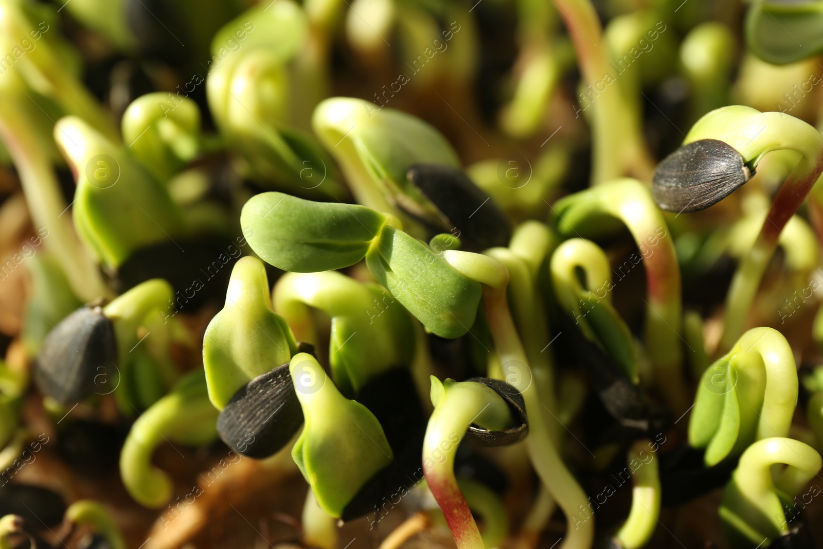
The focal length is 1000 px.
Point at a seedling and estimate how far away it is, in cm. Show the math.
Position in the image: (356, 242)
Endpoints: (244, 206), (476, 304)
Size in the image = sqrt((476 - 244)**2 + (304 - 206)**2) = 252 px
Physical size ~ 2.1 cm
Depth = focal length * physical size / size in the image = 1000 * 2.1 / 252 = 8.3 cm
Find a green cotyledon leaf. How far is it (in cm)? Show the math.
Position in the image: (335, 439)
Endpoints: (305, 353), (353, 496)
Size in the image = sqrt((353 - 305)**2 + (496 - 353)**2) = 151 px
Physical size ~ 1.3 cm
Depth = focal length * physical size / size in the image = 1000 * 1.3 / 151 = 8.6 cm
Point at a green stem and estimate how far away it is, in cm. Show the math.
Position in the image: (161, 428)
Endpoints: (130, 494), (204, 377)
Size in the image = sqrt((204 - 130)**2 + (494 - 377)**2) = 138 px
Physical size ~ 1.4 cm
Depth = focal length * physical size / size in the image = 1000 * 1.4 / 138 = 10.1 cm
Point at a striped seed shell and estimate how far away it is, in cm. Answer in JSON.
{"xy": [699, 176], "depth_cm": 8.8}
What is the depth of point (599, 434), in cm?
9.8
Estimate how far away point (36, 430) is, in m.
0.109
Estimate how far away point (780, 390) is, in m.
0.086
